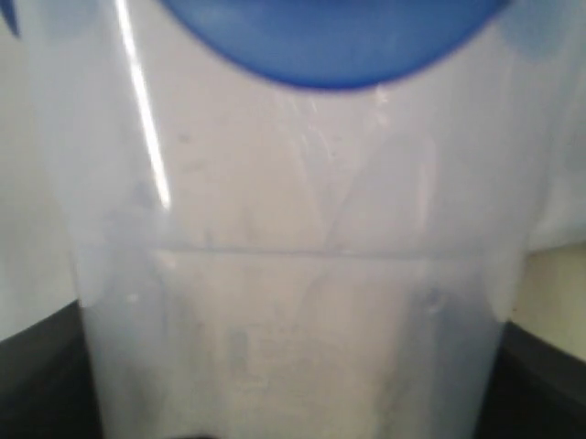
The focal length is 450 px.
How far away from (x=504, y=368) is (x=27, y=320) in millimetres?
350

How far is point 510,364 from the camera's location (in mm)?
79

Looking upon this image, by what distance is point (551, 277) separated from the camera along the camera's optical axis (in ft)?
0.48

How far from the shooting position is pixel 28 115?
0.36 metres

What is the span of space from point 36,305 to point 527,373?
1.166 ft

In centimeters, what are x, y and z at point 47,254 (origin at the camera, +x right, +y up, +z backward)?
(-18.9, -4.3, -35.2)

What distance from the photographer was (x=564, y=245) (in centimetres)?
13.8

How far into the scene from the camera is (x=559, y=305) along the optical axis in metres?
0.15

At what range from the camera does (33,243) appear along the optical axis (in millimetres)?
350

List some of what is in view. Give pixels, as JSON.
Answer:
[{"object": "clear container", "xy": [294, 273]}]

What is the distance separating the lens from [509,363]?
3.11 inches

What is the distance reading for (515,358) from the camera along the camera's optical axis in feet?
0.26

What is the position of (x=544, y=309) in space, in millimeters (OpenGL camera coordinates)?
(84, -37, -151)
